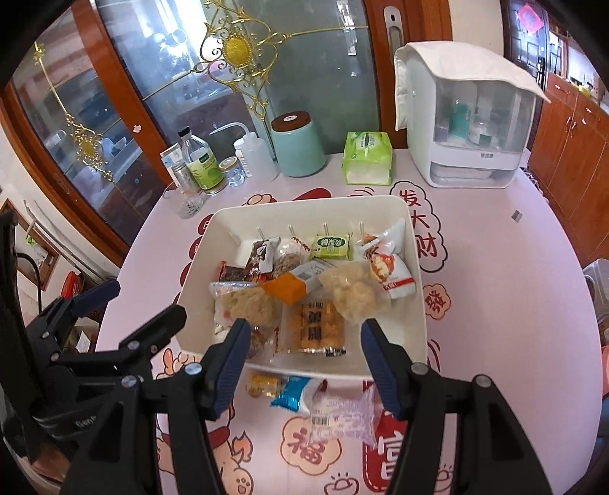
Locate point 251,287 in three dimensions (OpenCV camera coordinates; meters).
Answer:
(-0.079, 0.037, 0.331)

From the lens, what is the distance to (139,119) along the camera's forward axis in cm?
43.9

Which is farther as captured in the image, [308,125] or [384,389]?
[308,125]

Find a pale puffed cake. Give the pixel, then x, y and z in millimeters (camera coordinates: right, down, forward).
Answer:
(249, 305), at (-78, 60, 316)

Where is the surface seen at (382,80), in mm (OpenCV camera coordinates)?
(175, -413, 389)

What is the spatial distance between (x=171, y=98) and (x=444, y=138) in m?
0.647

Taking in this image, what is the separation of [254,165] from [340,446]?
0.563m

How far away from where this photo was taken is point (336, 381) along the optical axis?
0.901 feet

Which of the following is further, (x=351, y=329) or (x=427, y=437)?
(x=351, y=329)

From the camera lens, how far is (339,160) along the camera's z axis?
0.530m

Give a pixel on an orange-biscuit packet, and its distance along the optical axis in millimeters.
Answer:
[316,324], 277 millimeters

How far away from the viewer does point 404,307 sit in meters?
0.296

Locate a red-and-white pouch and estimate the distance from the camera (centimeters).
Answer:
[388,268], 26.9 centimeters

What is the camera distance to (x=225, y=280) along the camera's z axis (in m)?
0.363

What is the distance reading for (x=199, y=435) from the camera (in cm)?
4.7

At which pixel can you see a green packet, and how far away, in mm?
[330,246], 370 mm

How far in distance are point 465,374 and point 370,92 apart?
59.9cm

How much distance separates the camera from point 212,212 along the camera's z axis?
0.530m

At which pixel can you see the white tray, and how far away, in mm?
(417, 305), 238 mm

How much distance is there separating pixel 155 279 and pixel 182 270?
8.7 cm

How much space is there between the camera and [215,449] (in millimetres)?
242

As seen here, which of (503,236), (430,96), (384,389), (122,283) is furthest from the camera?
(122,283)
